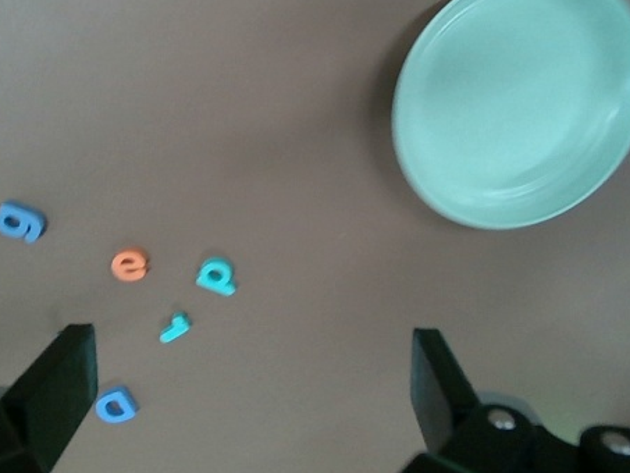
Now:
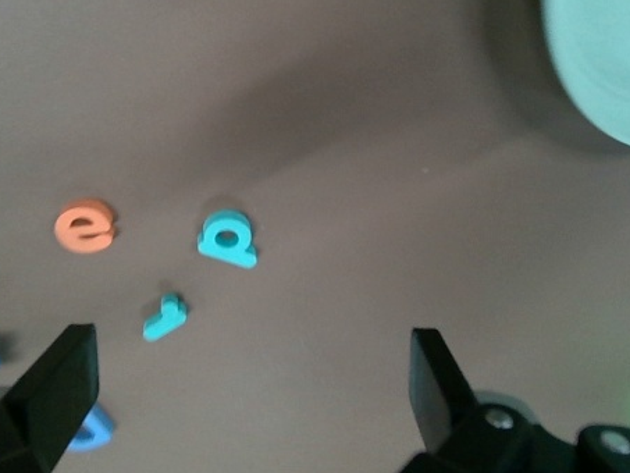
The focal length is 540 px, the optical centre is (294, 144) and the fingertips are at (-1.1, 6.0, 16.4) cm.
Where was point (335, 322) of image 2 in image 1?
[289, 338]
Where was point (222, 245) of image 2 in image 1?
[212, 280]
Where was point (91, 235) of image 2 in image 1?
[132, 270]
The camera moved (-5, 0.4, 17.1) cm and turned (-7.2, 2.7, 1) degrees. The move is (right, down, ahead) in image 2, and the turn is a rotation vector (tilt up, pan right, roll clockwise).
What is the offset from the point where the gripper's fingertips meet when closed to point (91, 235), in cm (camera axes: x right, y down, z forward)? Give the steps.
Match in image 1: (132, 270)
Lens distortion: small
Without the rotation = (132, 270) rotated by (7.2, -2.7, -1) degrees = (109, 204)
Disparity in y = 204 - 235 = -31 px
Pixels from centre = 204 - 144 = 60 px
Depth = (focal length * move down - pixels from centre * move ahead) / disparity = (540 * 0.4 - 60 * 17.1) / (-31) = (216 - 1026) / (-31) = -810 / (-31) = 26.1 cm
Right of the camera = (x - centre x) * depth / focal length = (91 - 294) * 26.1 / 540 = -9.8 cm
Down from the camera = (y - centre y) * depth / focal length = (235 - 144) * 26.1 / 540 = 4.4 cm
Offset = (right, down, depth) - fingertips = (-9.8, 4.4, 26.1) - (-1.1, 6.0, 16.4) = (-8.7, -1.6, 9.7) cm
Between the fingers? no
